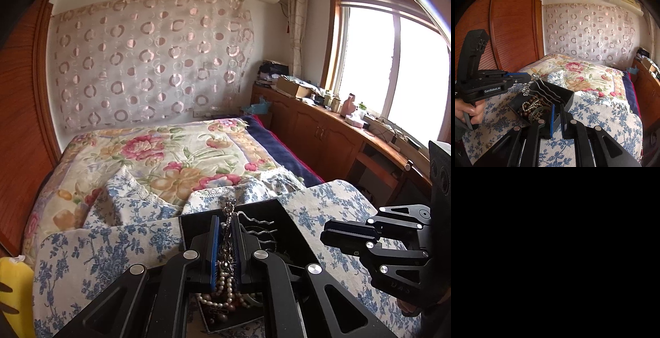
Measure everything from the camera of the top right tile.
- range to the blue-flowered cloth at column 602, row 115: 19.2 centimetres.
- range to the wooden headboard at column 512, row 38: 74.0 centimetres.
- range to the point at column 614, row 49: 131.8 centimetres.
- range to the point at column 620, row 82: 77.2 centimetres.
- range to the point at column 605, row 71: 95.2 centimetres.
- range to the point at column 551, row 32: 176.9 centimetres.
